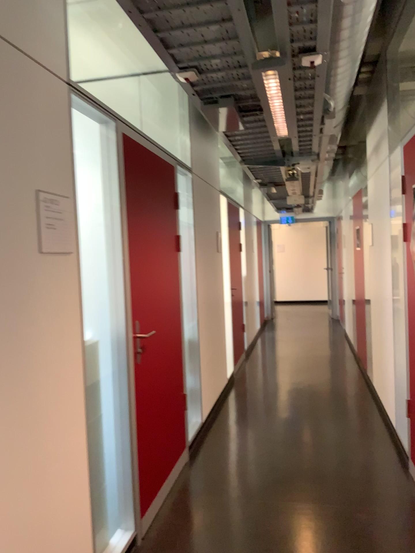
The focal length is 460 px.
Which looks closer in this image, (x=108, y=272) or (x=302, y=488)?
(x=108, y=272)

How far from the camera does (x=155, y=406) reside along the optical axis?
9.08ft

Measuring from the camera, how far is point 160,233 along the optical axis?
2.94 metres

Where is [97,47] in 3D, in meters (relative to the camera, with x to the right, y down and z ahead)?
(-0.93, -1.91, 3.88)

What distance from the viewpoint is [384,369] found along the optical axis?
3828mm

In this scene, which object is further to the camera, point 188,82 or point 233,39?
point 188,82

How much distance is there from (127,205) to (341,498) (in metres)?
2.08

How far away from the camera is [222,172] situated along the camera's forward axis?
4.90 m

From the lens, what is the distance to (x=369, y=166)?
3807 millimetres

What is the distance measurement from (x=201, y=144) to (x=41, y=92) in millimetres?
2809

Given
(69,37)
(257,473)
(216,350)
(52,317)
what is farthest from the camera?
(216,350)

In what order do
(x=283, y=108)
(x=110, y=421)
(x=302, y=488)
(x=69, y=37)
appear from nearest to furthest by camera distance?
(x=110, y=421)
(x=283, y=108)
(x=302, y=488)
(x=69, y=37)

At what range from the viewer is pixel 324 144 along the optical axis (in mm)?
3705

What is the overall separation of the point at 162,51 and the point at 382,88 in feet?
7.13

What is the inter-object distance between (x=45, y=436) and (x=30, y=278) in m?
0.54

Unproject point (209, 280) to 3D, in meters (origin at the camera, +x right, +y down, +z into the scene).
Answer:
(0.01, 0.06, 4.36)

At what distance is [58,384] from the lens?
1664 millimetres

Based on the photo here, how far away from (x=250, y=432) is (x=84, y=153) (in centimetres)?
259

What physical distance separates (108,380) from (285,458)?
5.27 feet

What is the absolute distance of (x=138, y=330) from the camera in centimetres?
252

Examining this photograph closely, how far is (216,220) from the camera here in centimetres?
464

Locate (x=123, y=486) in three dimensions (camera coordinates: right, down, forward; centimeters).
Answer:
(-43, 106, 233)

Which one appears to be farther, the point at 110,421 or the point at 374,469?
the point at 374,469
